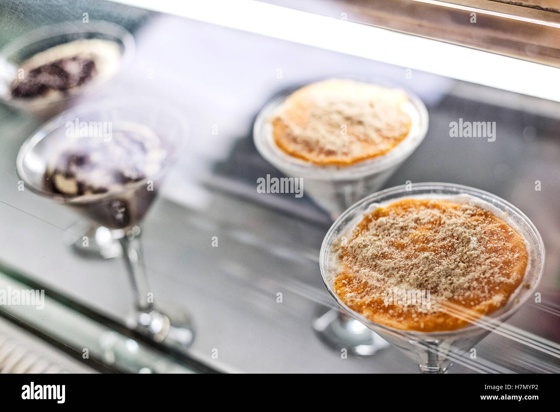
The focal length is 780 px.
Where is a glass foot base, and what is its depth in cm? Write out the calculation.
Pixel: (347, 334)
Edge pixels: (313, 320), (386, 347)
Span in the image = √((386 - 313)² + (347 - 320)²) = 78 px
Actual span ≈ 5.0 cm
Distance = focal length × actual span / span in the image = 780 × 5.0 / 78 = 50.0 cm
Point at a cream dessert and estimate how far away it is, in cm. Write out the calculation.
Pixel: (429, 264)
Edge pixels: (338, 271), (526, 255)
Span in the image = √((526 - 338)² + (271 - 255)²) = 189 px
Actual span ≈ 8.9 cm
Distance = focal length × actual span / span in the image = 780 × 8.9 / 189 = 36.7 cm
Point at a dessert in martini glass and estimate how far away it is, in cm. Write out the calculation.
Pixel: (340, 156)
Edge pixels: (340, 78), (345, 347)
Span in the image = √((345 - 340)² + (347 - 78)²) = 269 px
Actual span ≈ 16.8 cm
Distance = focal length × actual span / span in the image = 780 × 16.8 / 269 = 48.7 cm
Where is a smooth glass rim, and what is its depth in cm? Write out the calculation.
Pixel: (412, 193)
Edge pixels: (319, 254), (544, 257)
Span in the image = √((544 - 319)² + (257 - 254)²) = 225 px
Actual span ≈ 11.1 cm
Distance = focal length × actual span / span in the image = 780 × 11.1 / 225 = 38.5 cm
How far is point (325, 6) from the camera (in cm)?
38.3
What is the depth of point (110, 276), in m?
0.571
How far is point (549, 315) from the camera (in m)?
0.418
